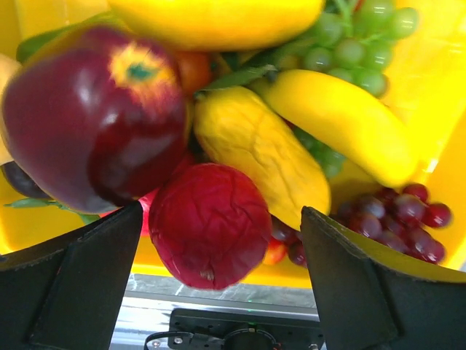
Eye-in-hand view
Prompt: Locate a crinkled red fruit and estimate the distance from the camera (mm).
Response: (210, 226), 131 millimetres

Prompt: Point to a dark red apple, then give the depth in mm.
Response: (95, 117), 103 millimetres

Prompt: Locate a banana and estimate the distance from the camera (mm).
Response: (338, 120), 162 millimetres

